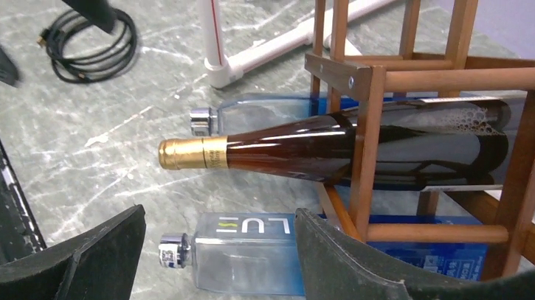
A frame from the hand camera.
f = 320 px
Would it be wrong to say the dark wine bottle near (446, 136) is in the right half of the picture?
no
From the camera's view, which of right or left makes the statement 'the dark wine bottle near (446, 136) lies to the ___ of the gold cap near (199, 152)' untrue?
left
